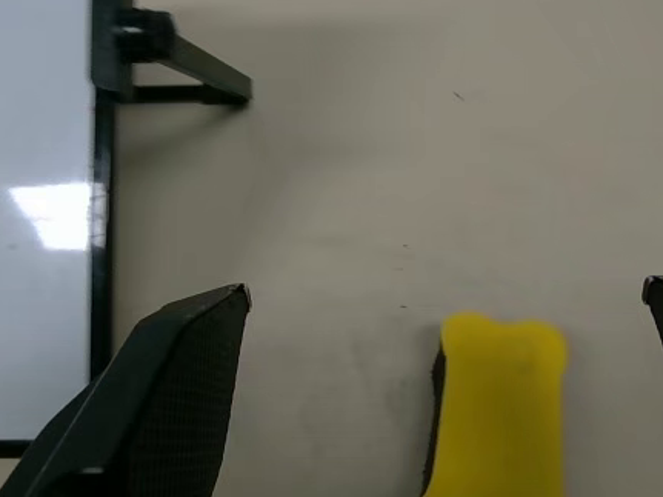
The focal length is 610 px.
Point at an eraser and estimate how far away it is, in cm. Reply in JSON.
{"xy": [494, 454], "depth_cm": 16.0}
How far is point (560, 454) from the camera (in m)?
0.159
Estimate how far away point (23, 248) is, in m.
0.169
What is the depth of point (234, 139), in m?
0.225
